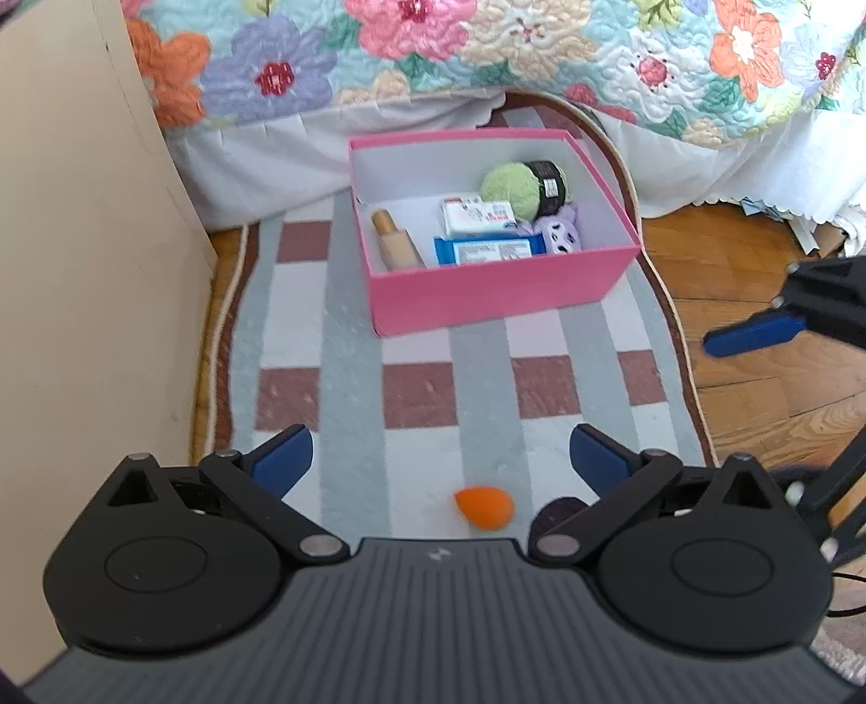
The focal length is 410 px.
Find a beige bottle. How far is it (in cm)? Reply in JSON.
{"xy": [392, 241], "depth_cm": 43.8}
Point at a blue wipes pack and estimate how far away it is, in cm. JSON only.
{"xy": [490, 249], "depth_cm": 43.2}
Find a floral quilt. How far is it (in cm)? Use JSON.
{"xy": [487, 49], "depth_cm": 38.5}
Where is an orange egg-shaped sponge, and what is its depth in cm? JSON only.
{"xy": [484, 505], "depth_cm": 31.9}
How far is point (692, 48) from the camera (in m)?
0.300
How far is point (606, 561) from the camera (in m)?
0.052
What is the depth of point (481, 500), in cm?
32.2
